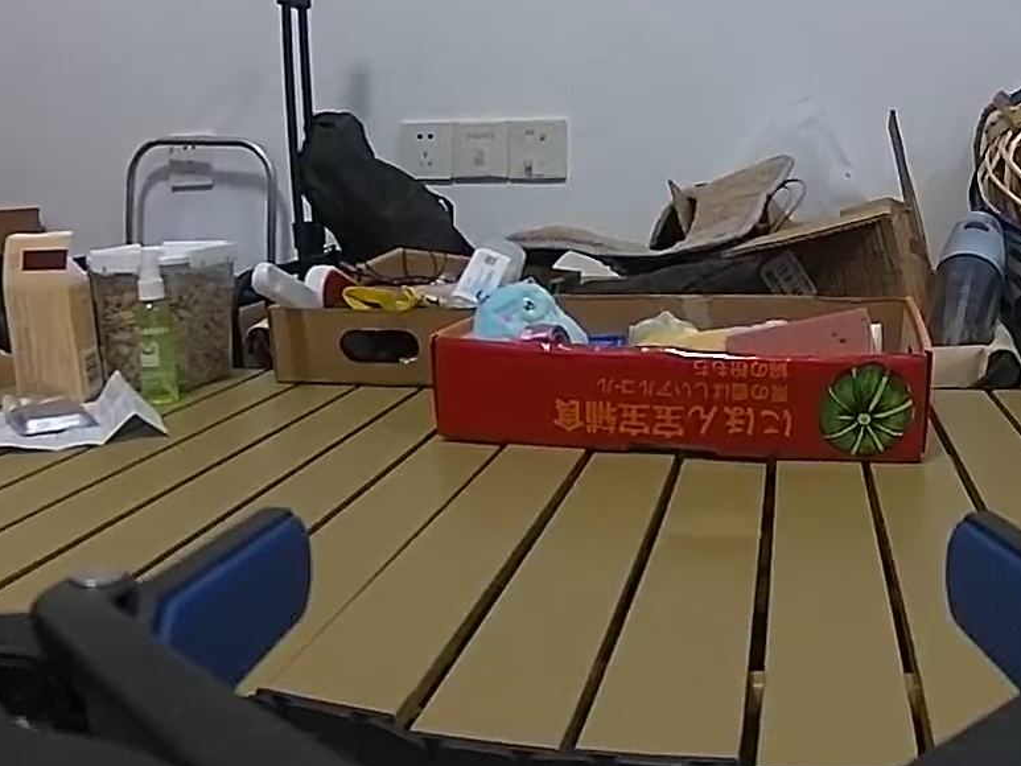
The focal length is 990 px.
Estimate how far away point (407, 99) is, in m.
1.421
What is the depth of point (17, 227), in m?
1.524
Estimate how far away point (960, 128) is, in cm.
129.8
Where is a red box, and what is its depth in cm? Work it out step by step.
Pixel: (499, 392)
Endpoints: (433, 372), (929, 381)
Size in pixels = √((929 - 433)² + (381 - 372)²) = 496 px
Physical size ≈ 32.1 cm
Depth = focal length · physical size / size in pixels = 990 · 32.1 / 496 = 64.1 cm
